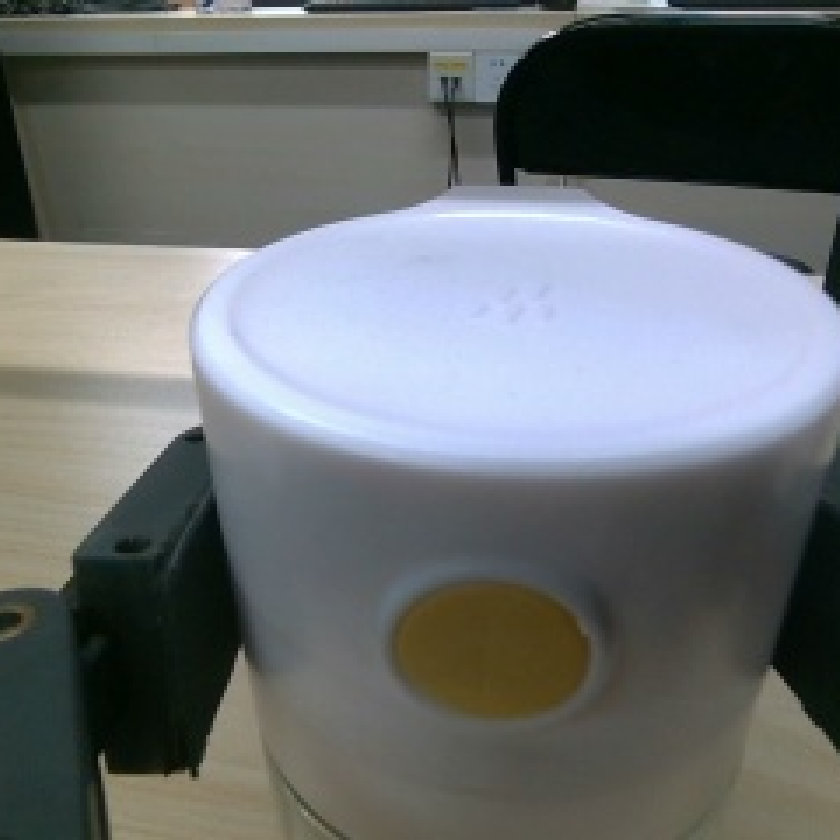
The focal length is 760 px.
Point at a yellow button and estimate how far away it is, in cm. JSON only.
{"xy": [491, 652], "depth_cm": 6.1}
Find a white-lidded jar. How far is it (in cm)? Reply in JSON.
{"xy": [523, 379], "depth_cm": 6.1}
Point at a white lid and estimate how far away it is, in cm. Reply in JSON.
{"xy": [509, 327], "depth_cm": 6.8}
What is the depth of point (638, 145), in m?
0.804
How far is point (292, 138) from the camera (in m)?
1.497
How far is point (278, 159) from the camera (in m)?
1.522
